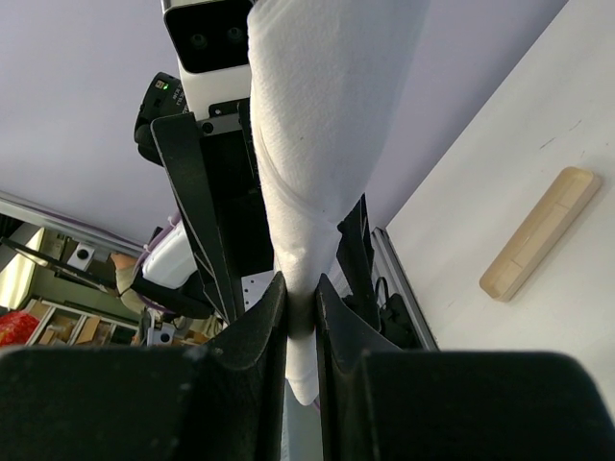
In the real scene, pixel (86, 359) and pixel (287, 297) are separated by 0.091 meters, point to point.
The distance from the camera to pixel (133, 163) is 0.766 meters.
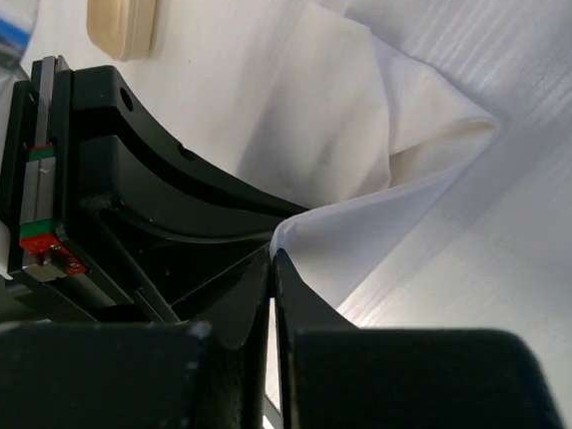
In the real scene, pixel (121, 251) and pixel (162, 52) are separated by 0.183 meters, point to point.
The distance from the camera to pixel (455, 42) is 0.145 meters.
